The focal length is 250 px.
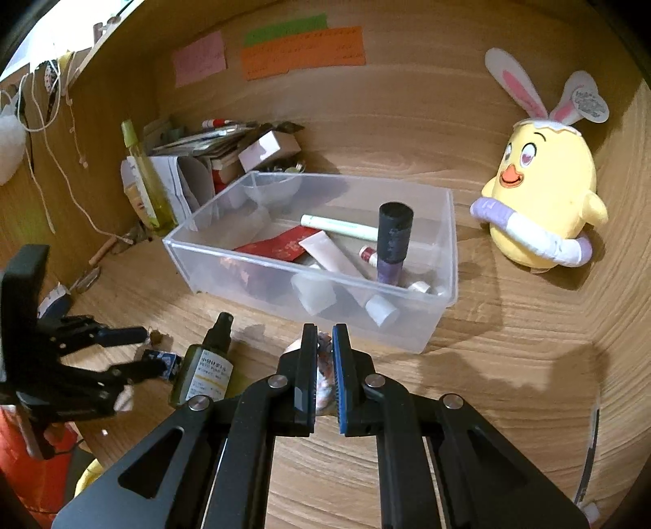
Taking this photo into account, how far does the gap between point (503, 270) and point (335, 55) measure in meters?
0.36

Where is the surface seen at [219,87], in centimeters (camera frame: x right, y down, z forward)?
(-18.6, -33.5, 34.2)

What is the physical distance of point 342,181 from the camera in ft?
0.91

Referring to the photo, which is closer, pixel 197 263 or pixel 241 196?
pixel 197 263

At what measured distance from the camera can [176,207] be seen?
359mm

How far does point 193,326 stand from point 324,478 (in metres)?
0.19

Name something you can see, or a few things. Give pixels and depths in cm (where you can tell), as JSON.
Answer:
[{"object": "bin", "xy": [449, 244], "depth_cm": 17.3}, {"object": "blue box", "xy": [167, 361], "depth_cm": 19.1}, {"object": "yellow plush chick", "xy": [545, 192]}]

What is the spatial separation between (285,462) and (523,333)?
0.763 ft

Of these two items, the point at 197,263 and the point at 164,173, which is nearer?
the point at 197,263

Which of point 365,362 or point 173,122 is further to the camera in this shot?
point 173,122

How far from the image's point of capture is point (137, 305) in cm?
26.3

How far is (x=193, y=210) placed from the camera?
13.49 inches

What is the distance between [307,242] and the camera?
0.29 m

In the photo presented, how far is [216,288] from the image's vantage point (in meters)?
0.24

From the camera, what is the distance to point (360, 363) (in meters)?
0.09

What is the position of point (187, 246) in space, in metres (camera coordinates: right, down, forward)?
(-0.120, -0.022, 0.204)

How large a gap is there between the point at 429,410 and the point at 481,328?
0.551 feet

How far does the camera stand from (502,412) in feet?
0.43
